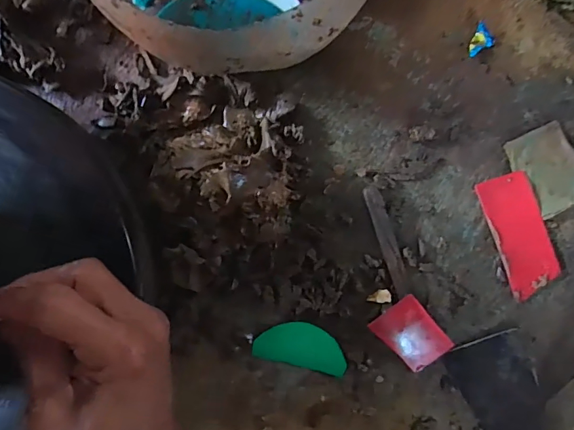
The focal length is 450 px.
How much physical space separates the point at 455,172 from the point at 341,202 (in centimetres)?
10.9

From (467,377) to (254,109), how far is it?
1.023ft

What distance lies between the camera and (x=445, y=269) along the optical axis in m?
0.41

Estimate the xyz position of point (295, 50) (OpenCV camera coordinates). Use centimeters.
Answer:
(0.6, -11.6, 31.8)

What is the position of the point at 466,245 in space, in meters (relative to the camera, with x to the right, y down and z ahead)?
(0.165, 0.028, 0.412)

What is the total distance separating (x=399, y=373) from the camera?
0.41m

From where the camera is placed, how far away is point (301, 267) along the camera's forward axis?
39.9 centimetres

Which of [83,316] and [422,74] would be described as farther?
[422,74]

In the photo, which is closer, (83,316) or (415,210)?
(83,316)

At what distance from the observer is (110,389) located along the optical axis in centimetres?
23.1

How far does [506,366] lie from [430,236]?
0.14m

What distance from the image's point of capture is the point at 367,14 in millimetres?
405

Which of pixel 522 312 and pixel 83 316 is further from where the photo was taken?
pixel 522 312

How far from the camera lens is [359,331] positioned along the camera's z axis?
0.41 meters

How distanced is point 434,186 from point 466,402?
0.654ft

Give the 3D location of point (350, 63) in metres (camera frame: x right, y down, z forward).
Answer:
(0.057, -0.137, 0.407)

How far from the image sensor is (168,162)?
0.37 meters

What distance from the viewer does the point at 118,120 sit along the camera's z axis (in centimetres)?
39.1

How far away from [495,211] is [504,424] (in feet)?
0.63

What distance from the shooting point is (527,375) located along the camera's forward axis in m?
0.41

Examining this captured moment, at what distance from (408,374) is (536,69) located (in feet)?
0.99
